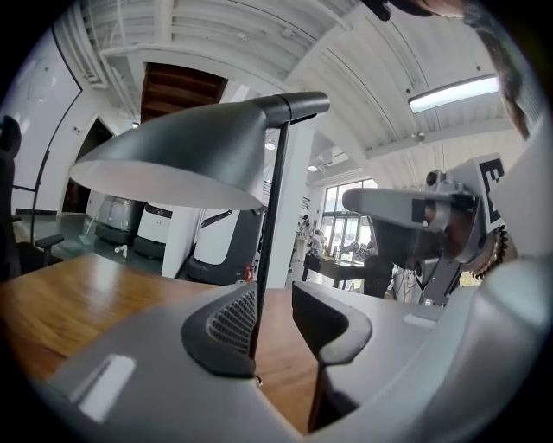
pixel [264, 211] depth estimate - 1.559 metres.
the stem at pixel [267, 233] camera depth - 0.138 metres.
depth reading for pixel [222, 266] - 1.303 metres.
distant one of pixel [155, 206], pixel [265, 118] - Pixel [155, 206].
